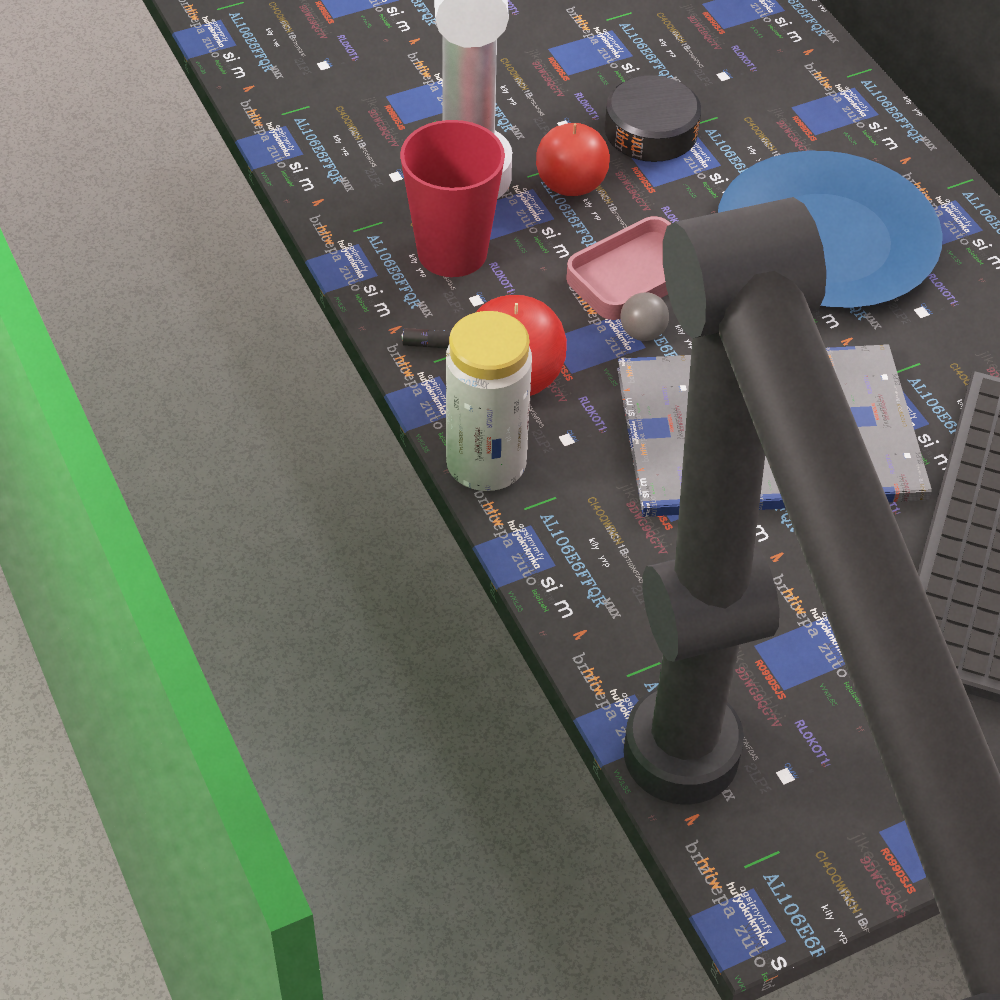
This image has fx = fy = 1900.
Which has the lower depth value, the jar @ x=487, y=400 or the can @ x=652, y=118? Tell me briefly.
The jar is nearer the lens.
Estimate depth: the cup @ x=452, y=212. Tell me briefly.
5.1 feet from the camera.
The cup @ x=452, y=212 from the plate @ x=852, y=221, distance? Tell me briefly.
1.2 feet or so.
The plate @ x=852, y=221: less than 3 feet from camera? (yes/no)
no
Estimate how far from the lens point x=284, y=529 is. Tell me briefly.
About 7.9 feet.
